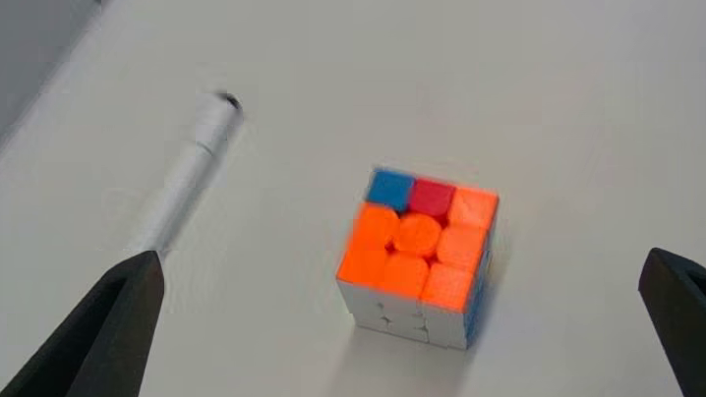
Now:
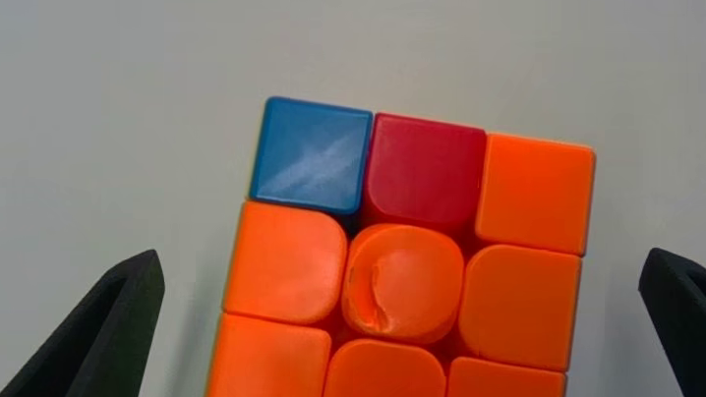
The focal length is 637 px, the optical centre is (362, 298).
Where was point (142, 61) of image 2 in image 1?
[323, 162]
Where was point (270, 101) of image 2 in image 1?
[376, 169]
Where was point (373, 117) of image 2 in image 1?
[414, 179]
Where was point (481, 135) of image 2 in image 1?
[455, 188]
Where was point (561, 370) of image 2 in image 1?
[473, 270]
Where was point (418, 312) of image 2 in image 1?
[421, 245]
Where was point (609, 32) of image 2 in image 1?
[551, 162]
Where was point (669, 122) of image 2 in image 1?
[577, 205]
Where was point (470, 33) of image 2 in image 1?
[481, 159]
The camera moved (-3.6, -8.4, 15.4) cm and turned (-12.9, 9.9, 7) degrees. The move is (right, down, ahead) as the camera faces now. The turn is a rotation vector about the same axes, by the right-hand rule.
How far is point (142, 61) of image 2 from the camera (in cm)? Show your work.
In image 1: (323, 162)
Lens distortion: small
Corrected for the turn = (323, 162) rotated by (12.9, -9.9, -7) degrees = (175, 9)
Shift in y = 9 - 61 = -52 px
Pixels from centre = 9 - 298 = -289 px
Depth = (focal length * move down - pixels from centre * move ahead) / shift = (637 * (-8.4) - (-289) * 15.4) / (-52) = (-5350.8 - (-4450.6)) / (-52) = -900.2 / (-52) = 17.3 cm
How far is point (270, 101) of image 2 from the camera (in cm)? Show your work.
In image 1: (376, 169)
Lens distortion: small
Corrected for the turn = (376, 169) rotated by (12.9, -9.9, -7) degrees = (235, 13)
Shift in y = 13 - 101 = -88 px
Pixels from centre = 13 - 298 = -285 px
Depth = (focal length * move down - pixels from centre * move ahead) / shift = (637 * (-8.4) - (-285) * 15.4) / (-88) = (-5350.8 - (-4389)) / (-88) = -961.8 / (-88) = 10.9 cm
